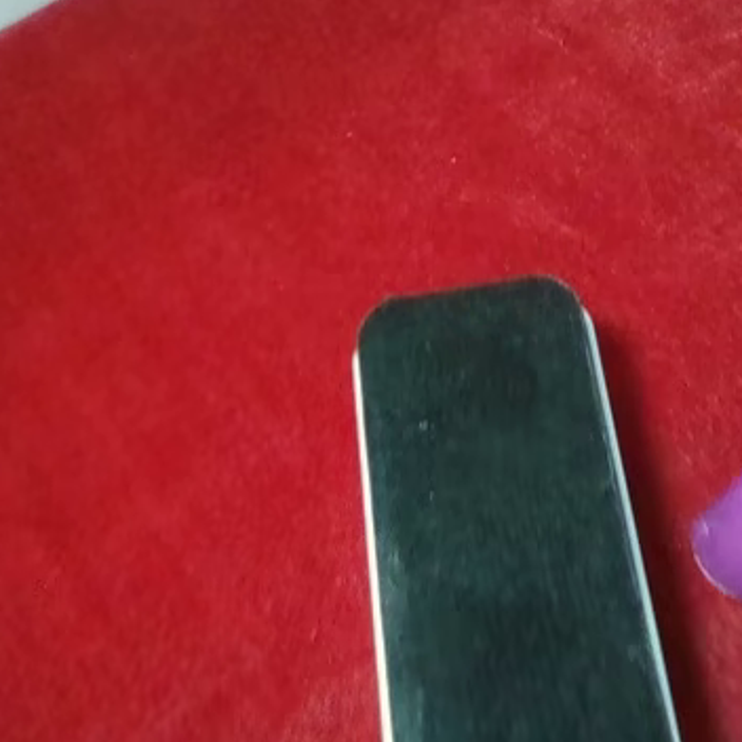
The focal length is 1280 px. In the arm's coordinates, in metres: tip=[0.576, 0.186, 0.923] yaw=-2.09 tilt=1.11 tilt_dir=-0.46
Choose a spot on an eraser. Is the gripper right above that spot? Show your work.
Eraser: at (513, 551)
Where the gripper would land: below the picture
Offset right in the picture ~ 0.017 m
Offset up in the picture ~ 0.094 m
Picture right, in the arm's axes = (cos(yaw), sin(yaw)) = (cos(-2.09), sin(-2.09)) = (-0.496, -0.868)
Picture up, in the arm's axes = (-sin(yaw), cos(yaw)) = (0.868, -0.496)
Move = offset right * picture right + offset up * picture up = 0.017 * (-0.496, -0.868) + 0.094 * (0.868, -0.496) = (0.073, -0.061) m
Goal = tip + move = (0.576, 0.186) + (0.073, -0.061) = (0.649, 0.125) m
Length of the move = sqrt(0.073**2 + (-0.061)**2) = 0.095 m
Lined up (within 0.02 m)? 0.095 >= 0.02, so no
